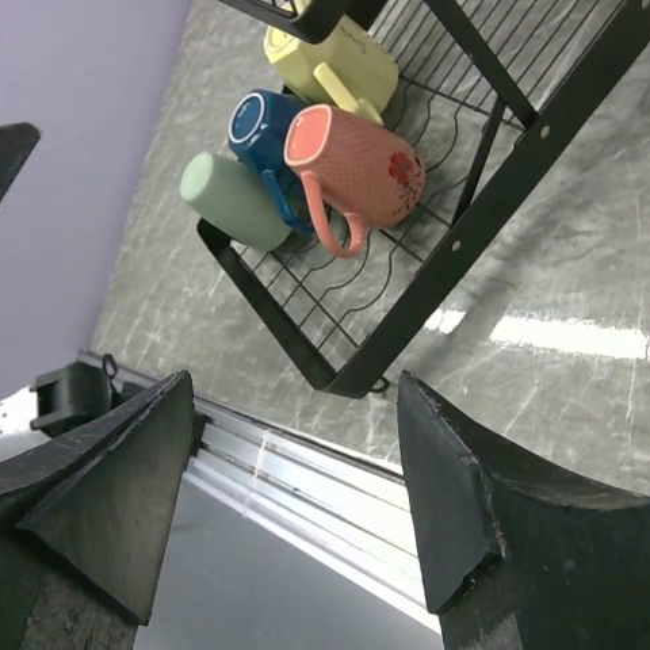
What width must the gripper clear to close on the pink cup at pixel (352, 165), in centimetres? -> Best guess: 9.5 cm.
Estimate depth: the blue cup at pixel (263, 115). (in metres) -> It's roughly 0.445 m from the lens.
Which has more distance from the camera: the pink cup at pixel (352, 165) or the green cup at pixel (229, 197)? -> It would be the green cup.
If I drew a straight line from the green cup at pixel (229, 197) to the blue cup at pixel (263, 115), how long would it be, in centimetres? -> About 9.0 cm, straight-line.
